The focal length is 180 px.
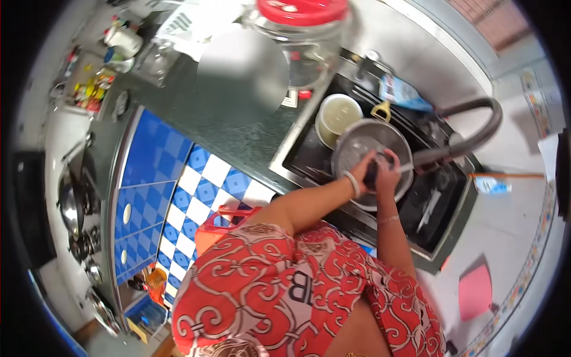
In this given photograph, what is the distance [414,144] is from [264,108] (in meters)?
0.525

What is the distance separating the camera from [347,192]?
40.7 centimetres

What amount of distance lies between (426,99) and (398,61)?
0.495 feet

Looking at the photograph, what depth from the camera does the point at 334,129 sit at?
629mm

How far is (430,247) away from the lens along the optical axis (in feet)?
1.721

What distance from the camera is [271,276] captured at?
15.1cm

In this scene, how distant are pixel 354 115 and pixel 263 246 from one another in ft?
1.860

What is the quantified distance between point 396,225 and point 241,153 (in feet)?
1.522

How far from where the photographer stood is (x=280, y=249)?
212 mm

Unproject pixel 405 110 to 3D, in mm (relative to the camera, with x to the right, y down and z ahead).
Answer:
(377, -210, 496)

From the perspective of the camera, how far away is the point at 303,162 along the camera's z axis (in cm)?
71.4

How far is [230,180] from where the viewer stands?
1.282m

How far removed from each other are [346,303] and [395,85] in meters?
0.560

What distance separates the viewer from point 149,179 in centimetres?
124.1

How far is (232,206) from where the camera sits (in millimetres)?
1290

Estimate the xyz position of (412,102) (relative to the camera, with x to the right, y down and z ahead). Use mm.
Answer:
(380, -225, 449)

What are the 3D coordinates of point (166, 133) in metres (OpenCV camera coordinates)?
(-1.073, -0.352, 1.272)
